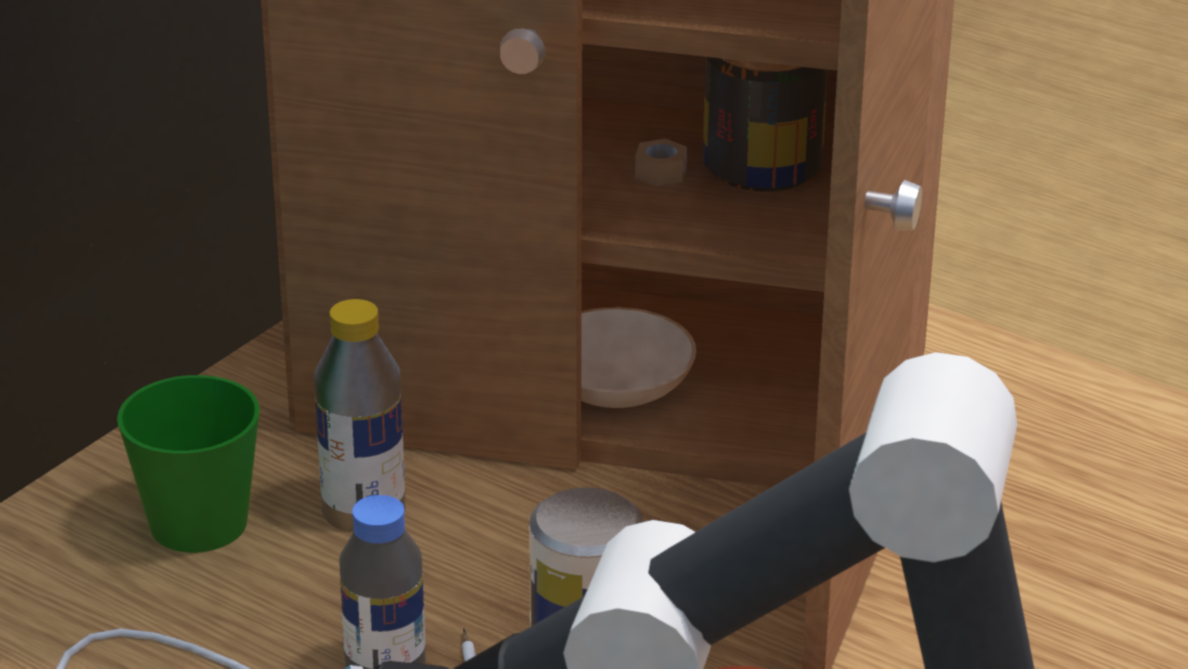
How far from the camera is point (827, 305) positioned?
1.44 metres

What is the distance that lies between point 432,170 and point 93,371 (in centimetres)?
49.9

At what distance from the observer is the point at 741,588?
114.4cm

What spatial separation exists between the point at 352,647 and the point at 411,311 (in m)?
0.26

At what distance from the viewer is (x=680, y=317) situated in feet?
6.26

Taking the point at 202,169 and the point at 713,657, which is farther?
the point at 202,169

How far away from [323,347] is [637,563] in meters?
0.63

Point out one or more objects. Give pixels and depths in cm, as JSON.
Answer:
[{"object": "bottle", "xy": [381, 587], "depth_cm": 153.8}, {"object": "nut", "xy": [661, 162], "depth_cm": 174.3}]

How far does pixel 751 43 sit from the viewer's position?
1.59m

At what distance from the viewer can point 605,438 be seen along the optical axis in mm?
1775

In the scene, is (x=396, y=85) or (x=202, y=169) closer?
(x=396, y=85)

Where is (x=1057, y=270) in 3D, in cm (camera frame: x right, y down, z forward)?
(65.9, -9.0, 374.7)

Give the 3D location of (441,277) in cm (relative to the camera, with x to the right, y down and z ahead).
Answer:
(-9.9, -3.7, 171.2)

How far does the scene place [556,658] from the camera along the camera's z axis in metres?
1.19

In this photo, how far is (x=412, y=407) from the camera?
1.77 m

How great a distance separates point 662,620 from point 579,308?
1.912ft

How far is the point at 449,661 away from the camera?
1.60 m

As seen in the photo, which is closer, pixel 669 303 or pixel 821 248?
pixel 821 248
